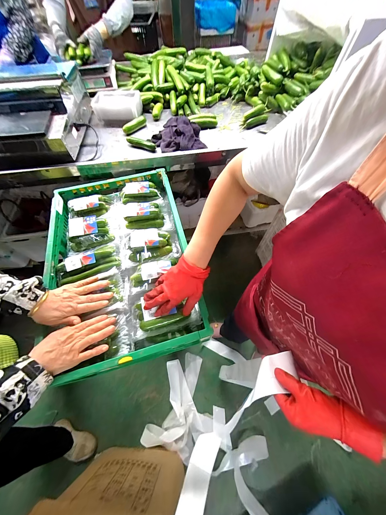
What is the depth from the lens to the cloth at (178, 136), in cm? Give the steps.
Opposite edges: (151, 136), (200, 132)
Real size across the line of sight ≈ 19.1 cm
Size in pixels = √((200 − 151)² + (136 − 132)²) = 49 px
Focal length ≈ 180 px
Depth = focal length × real size / size in pixels = 180 × 19.1 / 49 = 70.2 cm
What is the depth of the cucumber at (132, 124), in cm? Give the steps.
Opposite edges: (123, 132), (146, 119)
Real size across the line of sight ≈ 11.3 cm
Size in pixels = √((146 − 123)² + (132 − 119)²) = 26 px
Depth = focal length × real size / size in pixels = 180 × 11.3 / 26 = 78.2 cm
